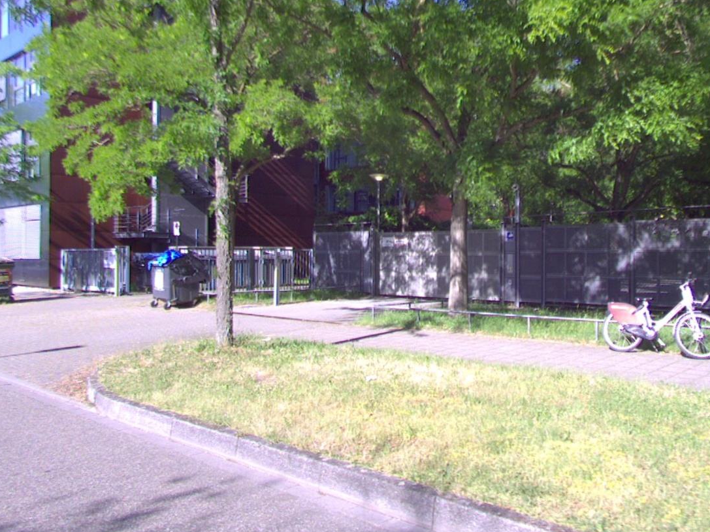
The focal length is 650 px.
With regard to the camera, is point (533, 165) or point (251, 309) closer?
point (533, 165)

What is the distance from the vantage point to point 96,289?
81.5 ft

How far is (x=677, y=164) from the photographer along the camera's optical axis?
16273 mm

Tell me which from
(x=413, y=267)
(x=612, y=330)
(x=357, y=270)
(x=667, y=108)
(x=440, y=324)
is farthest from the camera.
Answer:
(x=357, y=270)

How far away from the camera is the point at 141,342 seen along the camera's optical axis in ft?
40.1

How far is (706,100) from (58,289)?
84.4 ft

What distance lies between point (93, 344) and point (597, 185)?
1359cm

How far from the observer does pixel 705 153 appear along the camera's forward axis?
15.0 m

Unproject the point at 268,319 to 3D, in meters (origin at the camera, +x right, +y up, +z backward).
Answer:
(-2.00, -1.22, -15.68)

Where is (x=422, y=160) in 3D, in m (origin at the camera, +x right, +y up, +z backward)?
(2.33, 3.52, -22.04)

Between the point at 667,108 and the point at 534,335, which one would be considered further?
the point at 534,335

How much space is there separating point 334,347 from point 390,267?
12099 mm

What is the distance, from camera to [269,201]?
113ft

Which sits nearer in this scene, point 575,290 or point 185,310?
point 575,290

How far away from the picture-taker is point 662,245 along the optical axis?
14885 millimetres

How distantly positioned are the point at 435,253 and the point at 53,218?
16.2 meters

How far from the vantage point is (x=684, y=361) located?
319 inches

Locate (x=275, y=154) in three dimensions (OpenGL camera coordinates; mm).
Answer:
(-2236, 3105, -18903)

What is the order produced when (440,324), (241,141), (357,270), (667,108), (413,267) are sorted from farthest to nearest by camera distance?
(357,270), (413,267), (241,141), (440,324), (667,108)

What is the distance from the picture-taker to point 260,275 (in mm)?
27540

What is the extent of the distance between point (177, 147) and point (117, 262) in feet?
25.6

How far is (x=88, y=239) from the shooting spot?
2837cm

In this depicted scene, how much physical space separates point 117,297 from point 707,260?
18.6m
